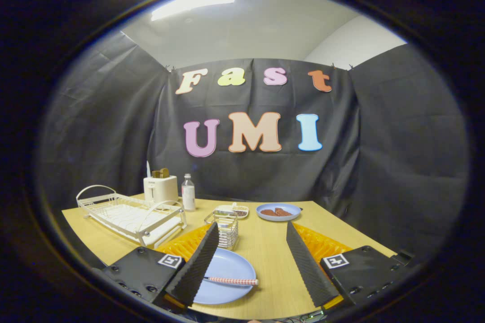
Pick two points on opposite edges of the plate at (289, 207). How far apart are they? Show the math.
Real size ≈ 20.7 cm
Opposite edges: (256, 212), (300, 212)
Size in pixels = 300 − 256 = 44 px
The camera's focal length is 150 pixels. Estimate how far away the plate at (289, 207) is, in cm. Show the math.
Distance = focal length × real size ÷ size in pixels = 150 × 20.7 ÷ 44 = 70.6 cm
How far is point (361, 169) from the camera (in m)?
0.88
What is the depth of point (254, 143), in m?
1.00
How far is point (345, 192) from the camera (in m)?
0.92
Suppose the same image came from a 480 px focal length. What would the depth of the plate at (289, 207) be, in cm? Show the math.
Distance = focal length × real size ÷ size in pixels = 480 × 20.7 ÷ 44 = 225.8 cm
